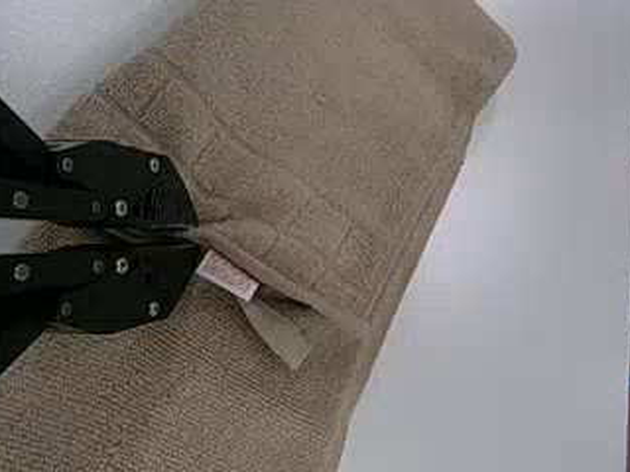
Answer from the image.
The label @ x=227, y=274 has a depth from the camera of 7.8 inches.
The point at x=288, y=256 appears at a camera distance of 8.5 inches.
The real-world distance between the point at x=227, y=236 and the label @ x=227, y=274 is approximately 0.7 inches.
